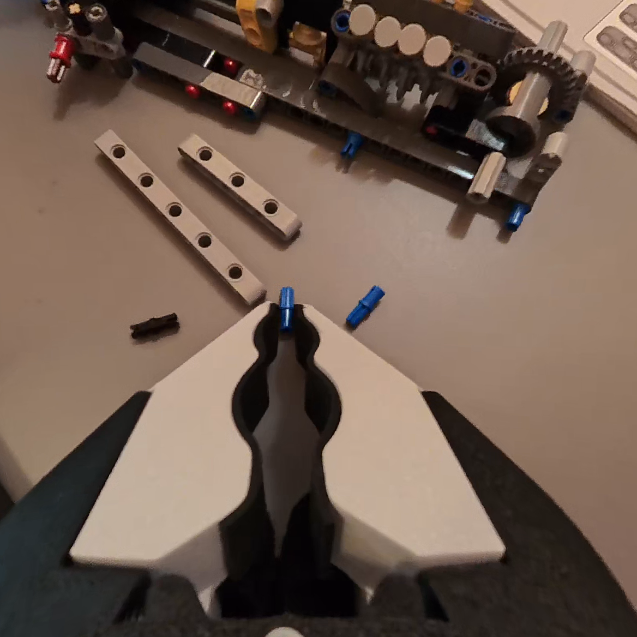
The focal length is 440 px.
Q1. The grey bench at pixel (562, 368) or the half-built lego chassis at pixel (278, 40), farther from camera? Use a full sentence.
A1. Of the pair the grey bench at pixel (562, 368) and the half-built lego chassis at pixel (278, 40), the one farther out is the half-built lego chassis.

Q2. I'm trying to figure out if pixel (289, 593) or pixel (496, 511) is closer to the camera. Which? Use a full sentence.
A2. Measured from the camera, the closer of pixel (289, 593) and pixel (496, 511) is pixel (496, 511).

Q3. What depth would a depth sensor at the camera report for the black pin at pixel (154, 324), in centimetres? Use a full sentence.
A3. From where the picture was taken, the black pin at pixel (154, 324) is about 14.8 centimetres away.

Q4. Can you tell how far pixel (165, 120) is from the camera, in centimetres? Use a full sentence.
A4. Along the camera's viewing axis, pixel (165, 120) is 17.5 centimetres out.

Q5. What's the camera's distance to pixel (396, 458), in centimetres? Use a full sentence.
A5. The camera sees pixel (396, 458) at a depth of 7.9 centimetres.

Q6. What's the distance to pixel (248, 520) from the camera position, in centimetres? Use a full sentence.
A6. The depth at pixel (248, 520) is 6.8 centimetres.

